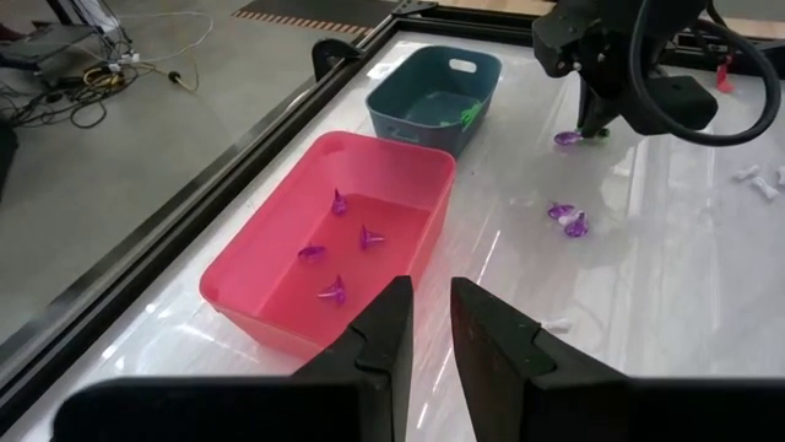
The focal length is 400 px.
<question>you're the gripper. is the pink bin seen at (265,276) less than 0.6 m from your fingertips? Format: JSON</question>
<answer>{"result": true}</answer>
